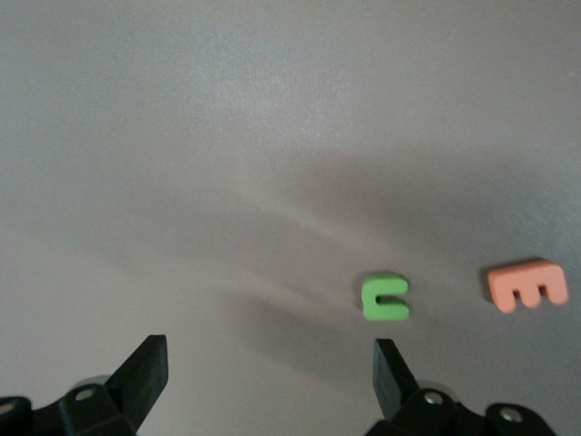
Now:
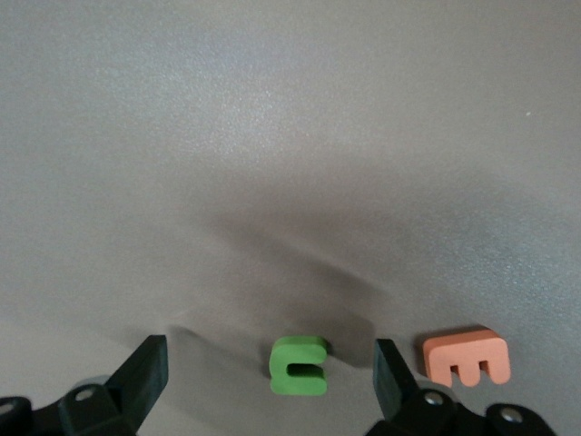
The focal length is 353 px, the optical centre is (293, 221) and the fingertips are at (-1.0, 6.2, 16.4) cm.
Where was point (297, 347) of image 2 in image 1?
[383, 282]
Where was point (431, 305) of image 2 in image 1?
[493, 242]
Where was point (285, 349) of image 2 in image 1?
[373, 283]
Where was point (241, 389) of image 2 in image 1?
[340, 318]
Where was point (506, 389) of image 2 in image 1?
[564, 309]
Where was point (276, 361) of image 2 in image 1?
[367, 293]
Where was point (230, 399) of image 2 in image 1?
[331, 326]
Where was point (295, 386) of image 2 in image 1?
[383, 313]
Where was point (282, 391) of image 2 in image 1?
[373, 318]
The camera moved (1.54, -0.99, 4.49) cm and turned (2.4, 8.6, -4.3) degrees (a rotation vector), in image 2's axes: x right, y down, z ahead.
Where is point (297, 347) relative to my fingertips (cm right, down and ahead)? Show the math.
Match in image 1: (383, 282)
Lens distortion: small
With the camera's turn undone = (383, 282) rotated by (-2.4, -8.6, 4.3) degrees = (324, 300)
Parallax in y = 300 - 347 = -47 px
Pixels from centre = 300 - 221 = 79 px
Depth = (focal length * move down - pixels from centre * move ahead) / parallax = (353 * (-0.99) - 79 * 4.49) / (-47) = (-349.47 - 354.71) / (-47) = -704.18 / (-47) = 15.0 cm
Right of the camera = (x - centre x) * depth / focal length = (297 - 293) * 15.0 / 353 = 0.2 cm
Down from the camera = (y - centre y) * depth / focal length = (347 - 221) * 15.0 / 353 = 5.4 cm
From the fingertips = (right, down, depth) - fingertips = (0.2, 5.4, 15.0) - (-1.0, 6.2, 16.4) = (1.2, -0.8, -1.4) cm
Between the fingers? yes
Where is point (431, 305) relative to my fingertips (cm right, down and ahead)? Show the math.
Match in image 1: (493, 242)
Lens distortion: small
With the camera's turn undone = (493, 242) rotated by (-2.4, -8.6, 4.3) degrees = (426, 267)
Parallax in y = 267 - 305 = -38 px
Pixels from centre = 267 - 221 = 46 px
Depth = (focal length * move down - pixels from centre * move ahead) / parallax = (353 * (-0.99) - 46 * 4.49) / (-38) = (-349.47 - 206.54) / (-38) = -556.01 / (-38) = 14.6 cm
Right of the camera = (x - centre x) * depth / focal length = (431 - 293) * 14.6 / 353 = 5.7 cm
Down from the camera = (y - centre y) * depth / focal length = (305 - 221) * 14.6 / 353 = 3.5 cm
From the fingertips = (right, down, depth) - fingertips = (5.7, 3.5, 14.6) - (-1.0, 6.2, 16.4) = (6.7, -2.7, -1.8) cm
Between the fingers? no
